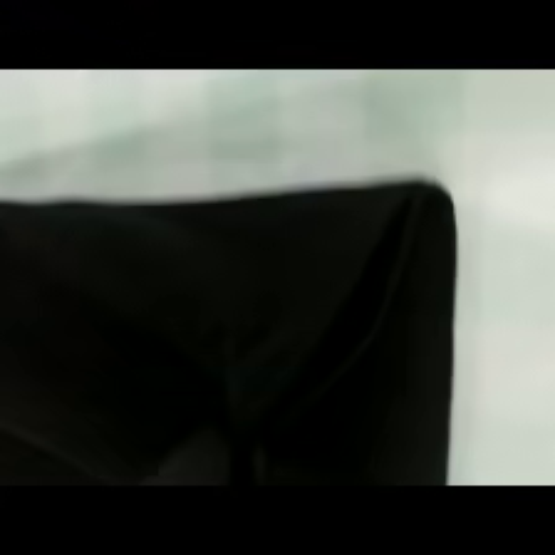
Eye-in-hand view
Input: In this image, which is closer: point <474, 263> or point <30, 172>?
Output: point <474, 263>
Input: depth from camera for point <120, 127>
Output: 12.1 in
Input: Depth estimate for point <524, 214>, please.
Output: 8.6 in
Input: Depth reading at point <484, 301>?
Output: 9.3 in
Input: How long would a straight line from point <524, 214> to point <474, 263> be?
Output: 1.0 in
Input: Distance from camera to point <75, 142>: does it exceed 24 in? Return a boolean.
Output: false
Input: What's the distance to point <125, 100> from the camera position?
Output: 11.8 in
